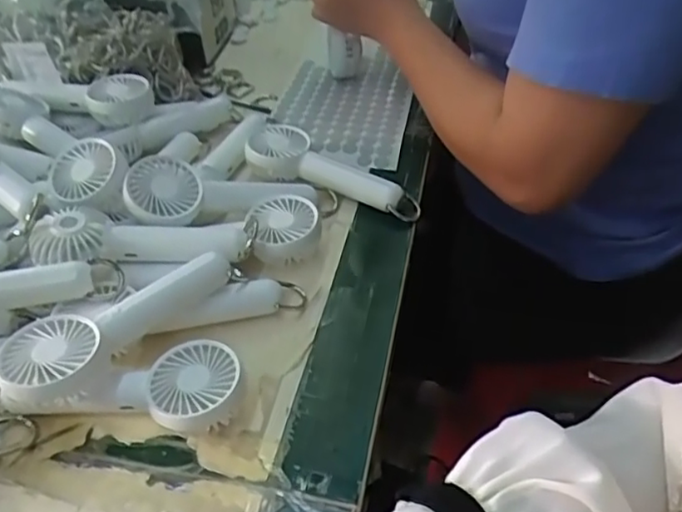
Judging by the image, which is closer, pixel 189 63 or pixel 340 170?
pixel 340 170

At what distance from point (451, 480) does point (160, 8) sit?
524mm

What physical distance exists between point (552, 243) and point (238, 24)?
45.3cm

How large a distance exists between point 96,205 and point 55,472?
0.187 metres

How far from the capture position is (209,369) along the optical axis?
1.202 feet

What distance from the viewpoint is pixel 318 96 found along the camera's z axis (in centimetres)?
64.0

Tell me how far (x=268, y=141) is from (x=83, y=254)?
188 millimetres

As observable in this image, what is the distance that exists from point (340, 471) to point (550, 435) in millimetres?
117

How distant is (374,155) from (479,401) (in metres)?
0.612

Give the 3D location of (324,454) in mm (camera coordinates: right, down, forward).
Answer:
(-9, 116, 359)

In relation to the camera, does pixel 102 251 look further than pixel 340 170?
No

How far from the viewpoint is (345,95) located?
0.640 metres

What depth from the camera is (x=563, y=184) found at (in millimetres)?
472

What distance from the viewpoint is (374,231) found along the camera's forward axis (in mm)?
500

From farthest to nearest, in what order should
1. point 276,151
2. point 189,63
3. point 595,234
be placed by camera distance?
1. point 189,63
2. point 595,234
3. point 276,151

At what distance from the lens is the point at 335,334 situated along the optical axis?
42.2 centimetres

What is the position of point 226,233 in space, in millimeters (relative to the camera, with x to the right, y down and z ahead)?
(-81, -16, 435)

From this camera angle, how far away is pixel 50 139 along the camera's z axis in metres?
0.516

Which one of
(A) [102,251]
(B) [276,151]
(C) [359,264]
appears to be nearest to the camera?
(A) [102,251]

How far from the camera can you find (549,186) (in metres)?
0.477

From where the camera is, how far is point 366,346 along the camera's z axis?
413 millimetres

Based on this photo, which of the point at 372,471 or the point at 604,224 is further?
the point at 604,224

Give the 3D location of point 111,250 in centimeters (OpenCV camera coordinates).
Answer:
(-15.8, -0.4, 42.4)
